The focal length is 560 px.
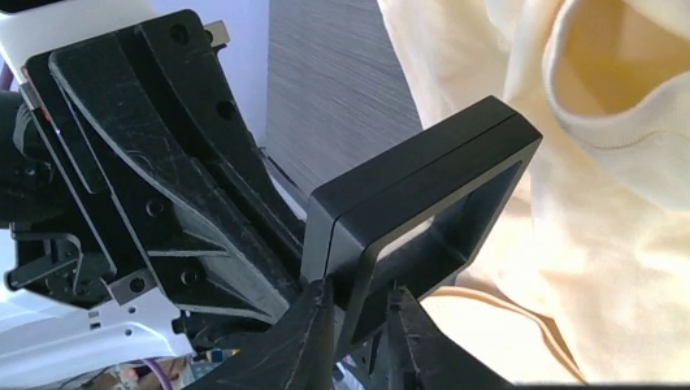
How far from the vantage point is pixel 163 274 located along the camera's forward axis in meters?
0.213

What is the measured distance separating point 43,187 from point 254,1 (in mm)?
498

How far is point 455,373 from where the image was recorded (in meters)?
0.081

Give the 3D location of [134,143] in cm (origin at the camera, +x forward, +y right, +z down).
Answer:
(18.9, -6.9, -1.7)

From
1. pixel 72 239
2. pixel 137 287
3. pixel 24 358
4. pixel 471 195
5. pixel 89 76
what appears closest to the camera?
pixel 471 195

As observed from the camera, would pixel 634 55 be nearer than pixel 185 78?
Yes

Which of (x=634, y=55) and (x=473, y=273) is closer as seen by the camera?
(x=634, y=55)

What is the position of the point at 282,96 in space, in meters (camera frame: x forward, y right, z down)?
(0.647, -0.070, -0.110)

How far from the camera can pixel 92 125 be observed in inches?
7.51

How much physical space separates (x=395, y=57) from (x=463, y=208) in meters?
0.260

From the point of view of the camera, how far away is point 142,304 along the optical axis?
0.451 m

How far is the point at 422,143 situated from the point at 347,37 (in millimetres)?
359

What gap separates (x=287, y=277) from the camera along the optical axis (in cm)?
17.1

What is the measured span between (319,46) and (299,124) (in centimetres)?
9.5

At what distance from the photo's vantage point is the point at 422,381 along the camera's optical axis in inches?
3.04

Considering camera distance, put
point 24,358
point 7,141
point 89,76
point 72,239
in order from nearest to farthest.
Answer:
point 89,76
point 7,141
point 72,239
point 24,358

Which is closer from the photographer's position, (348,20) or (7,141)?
(7,141)

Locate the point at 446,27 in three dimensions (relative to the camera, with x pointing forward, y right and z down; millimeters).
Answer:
(315, 56, -92)

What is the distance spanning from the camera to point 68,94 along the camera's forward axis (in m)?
0.190

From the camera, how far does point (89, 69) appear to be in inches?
7.60

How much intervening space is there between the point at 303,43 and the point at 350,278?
0.468 meters

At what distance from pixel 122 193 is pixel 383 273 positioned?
0.327 ft

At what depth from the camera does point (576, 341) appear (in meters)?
0.243
